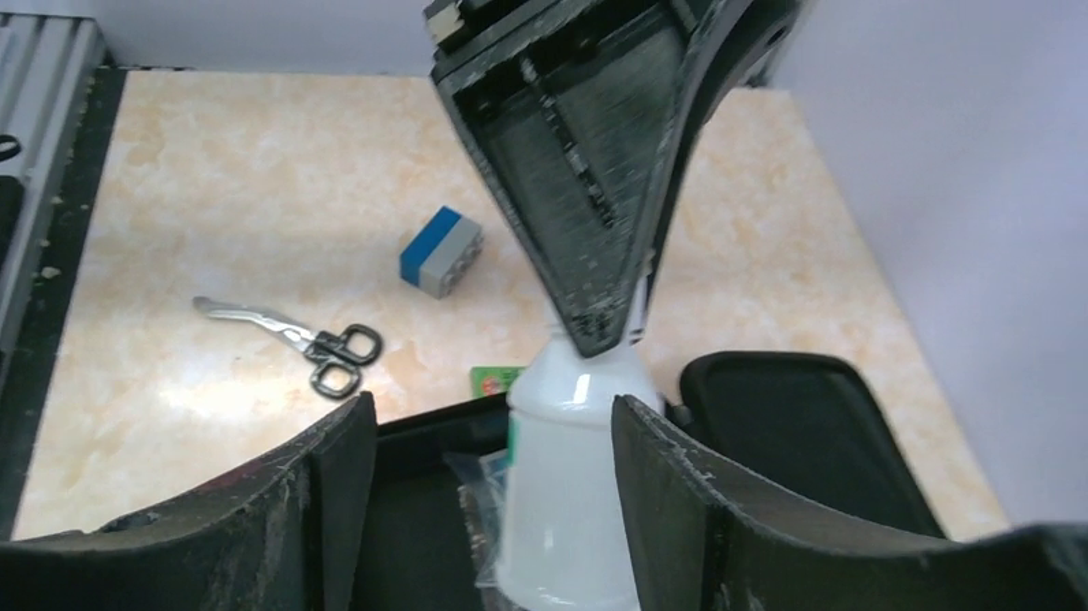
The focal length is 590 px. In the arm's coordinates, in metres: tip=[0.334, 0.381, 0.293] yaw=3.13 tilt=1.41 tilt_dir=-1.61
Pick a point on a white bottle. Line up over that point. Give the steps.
White bottle: pixel (562, 559)
Where the gripper would land: (422, 576)
Offset right in the picture: about 0.024 m
Offset up in the picture: about -0.031 m (measured in the arm's xy plane; from this camera angle, the point appears above the landing spot)
Picture right, in the arm's axes = (cos(yaw), sin(yaw)) = (cos(3.13), sin(3.13)) = (-1.000, 0.012)
Picture up, in the arm's axes = (-sin(yaw), cos(yaw)) = (-0.012, -1.000)
Move = offset right * picture right + offset up * picture up = 0.024 * (-1.000, 0.012) + (-0.031) * (-0.012, -1.000) = (-0.024, 0.031) m
New position = tip + move = (0.334, 0.381) + (-0.024, 0.031) = (0.310, 0.412) m
Distance to move = sqrt((-0.024)^2 + 0.031^2) = 0.039 m
Lined up already (within 0.02 m)? 0.039 >= 0.02, so no
